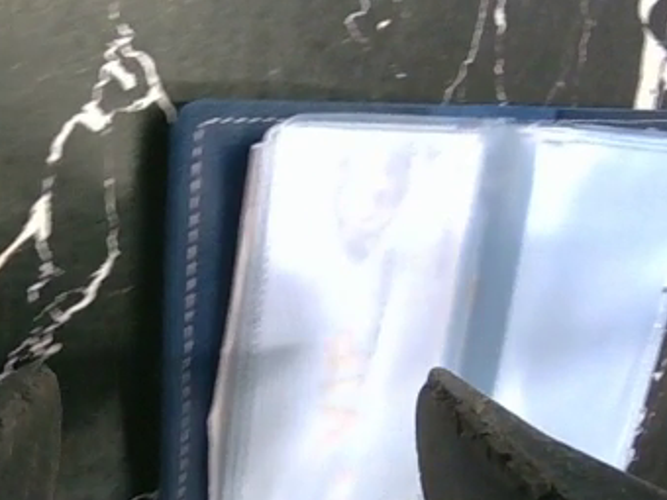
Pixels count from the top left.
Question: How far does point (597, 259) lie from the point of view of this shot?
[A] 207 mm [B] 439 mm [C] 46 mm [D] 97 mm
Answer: [A]

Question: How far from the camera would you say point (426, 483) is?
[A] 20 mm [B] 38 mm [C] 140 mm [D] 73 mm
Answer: [C]

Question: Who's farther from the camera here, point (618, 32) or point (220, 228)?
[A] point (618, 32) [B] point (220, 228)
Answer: [A]

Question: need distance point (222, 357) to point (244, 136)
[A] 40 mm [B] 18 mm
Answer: [A]

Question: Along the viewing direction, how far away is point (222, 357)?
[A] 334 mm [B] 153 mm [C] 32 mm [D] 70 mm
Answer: [B]

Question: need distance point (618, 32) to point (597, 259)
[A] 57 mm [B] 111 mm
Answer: [A]

